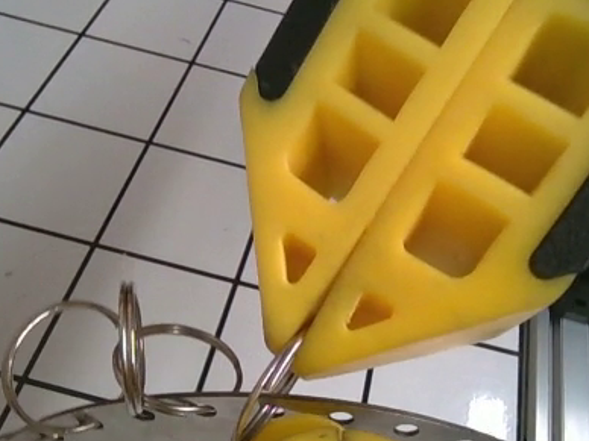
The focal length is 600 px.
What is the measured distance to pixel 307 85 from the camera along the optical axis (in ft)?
0.27

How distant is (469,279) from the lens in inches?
2.94

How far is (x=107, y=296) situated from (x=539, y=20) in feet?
1.19

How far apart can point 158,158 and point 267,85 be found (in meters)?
0.40

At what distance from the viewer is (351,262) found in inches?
3.12

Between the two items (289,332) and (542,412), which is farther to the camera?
(542,412)

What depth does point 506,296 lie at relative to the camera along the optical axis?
73mm

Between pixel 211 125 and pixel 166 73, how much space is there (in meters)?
0.07

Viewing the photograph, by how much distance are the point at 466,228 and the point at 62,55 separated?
1.681 ft

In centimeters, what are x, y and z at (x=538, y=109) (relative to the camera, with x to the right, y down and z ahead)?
(3.0, -1.4, 7.3)

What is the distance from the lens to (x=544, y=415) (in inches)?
14.68

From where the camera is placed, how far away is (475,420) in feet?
1.21

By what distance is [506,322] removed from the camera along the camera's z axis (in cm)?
7.8

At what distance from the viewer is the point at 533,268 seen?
7.2cm

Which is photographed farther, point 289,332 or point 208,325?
point 208,325

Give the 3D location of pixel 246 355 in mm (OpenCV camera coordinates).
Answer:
(-30, 85, 379)

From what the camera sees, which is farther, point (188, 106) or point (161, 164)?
point (188, 106)

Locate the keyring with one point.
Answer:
(277, 376)
